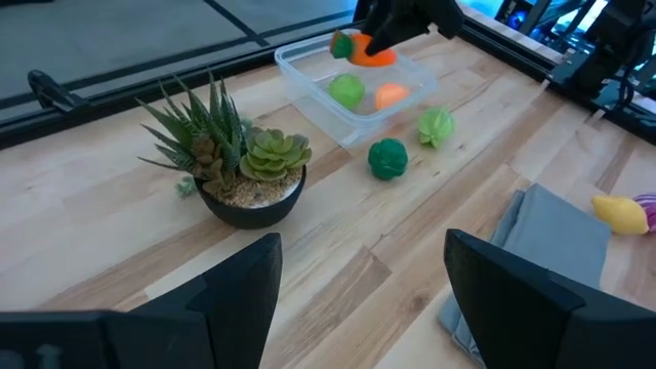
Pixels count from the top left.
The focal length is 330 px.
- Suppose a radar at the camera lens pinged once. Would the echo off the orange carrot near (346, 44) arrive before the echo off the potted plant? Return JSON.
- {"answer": "no"}
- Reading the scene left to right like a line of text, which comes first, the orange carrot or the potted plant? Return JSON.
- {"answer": "the potted plant"}
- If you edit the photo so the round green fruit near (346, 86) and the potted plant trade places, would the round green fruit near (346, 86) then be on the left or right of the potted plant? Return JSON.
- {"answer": "left"}
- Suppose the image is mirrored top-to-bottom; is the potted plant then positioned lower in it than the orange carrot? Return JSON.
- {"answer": "no"}
